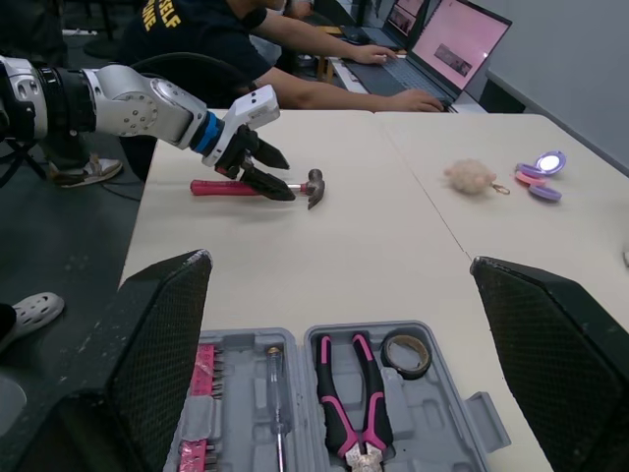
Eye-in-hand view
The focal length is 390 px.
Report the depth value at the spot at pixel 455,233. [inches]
Around 20.0 inches.
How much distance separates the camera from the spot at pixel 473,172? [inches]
That's 22.5 inches.
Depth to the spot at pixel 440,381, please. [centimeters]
Estimated at 32.1 centimeters.
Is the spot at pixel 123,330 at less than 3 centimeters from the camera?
no
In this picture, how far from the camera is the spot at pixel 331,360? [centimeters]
It's roughly 33.3 centimeters from the lens.
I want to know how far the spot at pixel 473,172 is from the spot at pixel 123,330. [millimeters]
Best guess: 587 millimeters.
